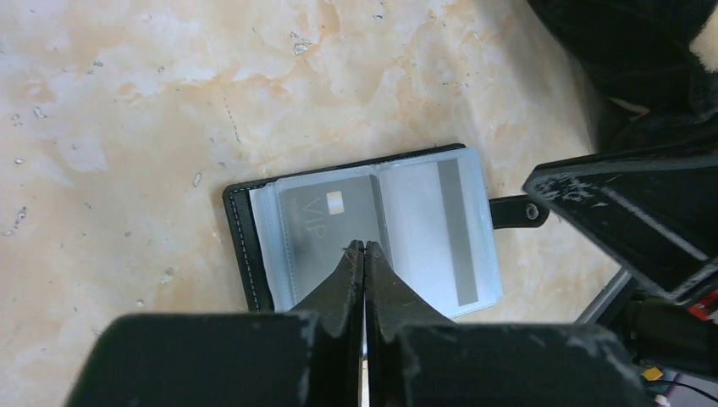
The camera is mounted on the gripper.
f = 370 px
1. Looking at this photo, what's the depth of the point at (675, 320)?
Approximately 30.2 centimetres.
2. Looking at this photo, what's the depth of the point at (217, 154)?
Approximately 16.7 centimetres.
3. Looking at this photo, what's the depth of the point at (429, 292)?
Approximately 20.7 centimetres.
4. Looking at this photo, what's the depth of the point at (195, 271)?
Approximately 16.0 centimetres.
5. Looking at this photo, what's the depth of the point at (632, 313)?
Approximately 32.3 centimetres.
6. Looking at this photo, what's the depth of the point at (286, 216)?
Approximately 17.3 centimetres.
